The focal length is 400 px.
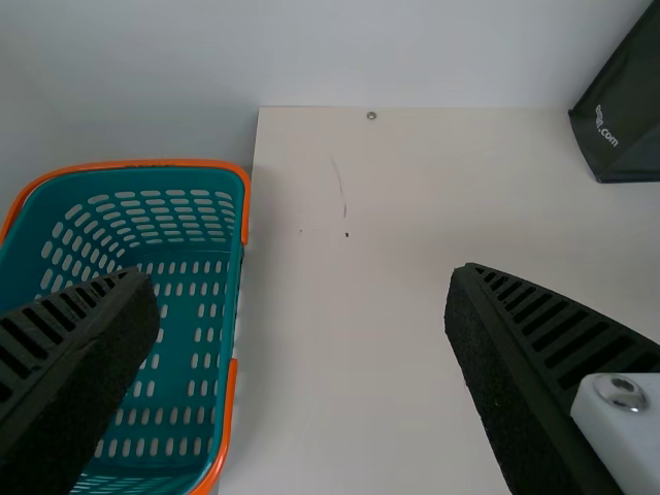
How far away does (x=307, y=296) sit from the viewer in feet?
1.541

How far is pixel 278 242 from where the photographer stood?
50.4 centimetres

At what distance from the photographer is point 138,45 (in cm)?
53.4

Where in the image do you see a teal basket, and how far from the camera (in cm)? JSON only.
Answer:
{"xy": [170, 321], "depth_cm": 59.3}

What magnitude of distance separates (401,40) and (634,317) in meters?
0.440

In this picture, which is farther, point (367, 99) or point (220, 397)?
point (367, 99)

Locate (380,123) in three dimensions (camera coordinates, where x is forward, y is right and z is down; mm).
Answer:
(600, 74, -176)

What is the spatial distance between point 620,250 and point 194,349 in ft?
1.863

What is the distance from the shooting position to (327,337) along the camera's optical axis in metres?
0.446

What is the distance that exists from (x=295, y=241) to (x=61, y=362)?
0.429 metres

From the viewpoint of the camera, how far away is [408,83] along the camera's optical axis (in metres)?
0.582

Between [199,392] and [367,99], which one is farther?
[367,99]

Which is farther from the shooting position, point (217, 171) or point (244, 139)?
point (244, 139)

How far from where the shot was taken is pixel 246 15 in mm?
498

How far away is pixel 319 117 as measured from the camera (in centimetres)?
60.6

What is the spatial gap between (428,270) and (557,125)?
32.6cm

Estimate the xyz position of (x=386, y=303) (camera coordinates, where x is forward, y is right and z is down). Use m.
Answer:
(0.466, 0.065, 0.072)

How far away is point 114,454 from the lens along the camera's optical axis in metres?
0.461
